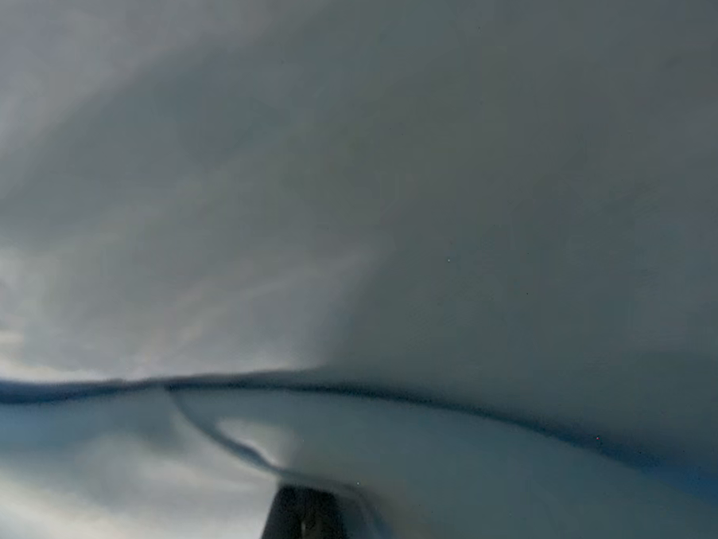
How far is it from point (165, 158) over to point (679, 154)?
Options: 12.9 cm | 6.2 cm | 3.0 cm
6.2 cm

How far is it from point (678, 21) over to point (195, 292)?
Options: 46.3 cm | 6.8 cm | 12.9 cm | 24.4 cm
6.8 cm

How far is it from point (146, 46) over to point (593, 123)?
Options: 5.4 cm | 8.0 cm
5.4 cm

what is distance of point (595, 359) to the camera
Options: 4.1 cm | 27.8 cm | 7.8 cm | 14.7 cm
7.8 cm

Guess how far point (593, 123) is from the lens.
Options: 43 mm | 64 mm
64 mm

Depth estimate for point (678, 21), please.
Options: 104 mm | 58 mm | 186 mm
58 mm

